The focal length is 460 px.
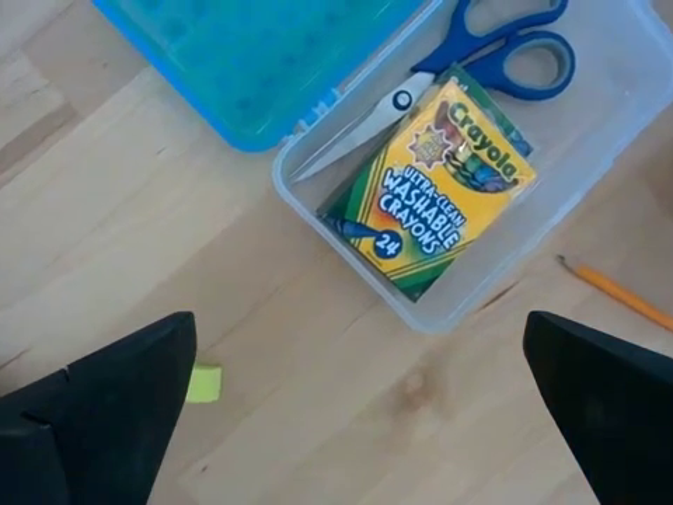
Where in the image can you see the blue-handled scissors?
[478,70]

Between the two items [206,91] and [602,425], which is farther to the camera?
[206,91]

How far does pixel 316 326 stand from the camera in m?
0.280

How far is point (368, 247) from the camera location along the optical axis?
24.6 centimetres

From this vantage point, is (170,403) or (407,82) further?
(407,82)

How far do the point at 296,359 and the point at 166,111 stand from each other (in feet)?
0.539

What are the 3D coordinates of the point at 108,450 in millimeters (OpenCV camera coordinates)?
(-36, 32, 70)

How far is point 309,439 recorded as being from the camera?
11.28 inches

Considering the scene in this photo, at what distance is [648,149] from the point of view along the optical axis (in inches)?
12.18

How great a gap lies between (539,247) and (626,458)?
24.5 centimetres

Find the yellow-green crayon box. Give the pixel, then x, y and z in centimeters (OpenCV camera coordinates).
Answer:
[438,177], at (5.3, -4.0, 24.3)

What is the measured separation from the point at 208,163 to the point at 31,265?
11.4 centimetres

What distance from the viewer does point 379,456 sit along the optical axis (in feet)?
0.974

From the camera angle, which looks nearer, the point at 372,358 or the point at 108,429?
the point at 108,429

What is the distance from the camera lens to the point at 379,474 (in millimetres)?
298

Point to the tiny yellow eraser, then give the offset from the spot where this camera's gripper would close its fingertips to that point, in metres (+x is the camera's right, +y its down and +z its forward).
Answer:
[204,385], offset (-0.084, 0.059, 0.158)

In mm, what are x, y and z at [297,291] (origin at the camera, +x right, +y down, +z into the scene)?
(-24, 24, 275)

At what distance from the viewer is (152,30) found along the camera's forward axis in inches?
9.04

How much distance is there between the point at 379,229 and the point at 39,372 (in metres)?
0.210

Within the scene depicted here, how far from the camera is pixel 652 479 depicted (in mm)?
71
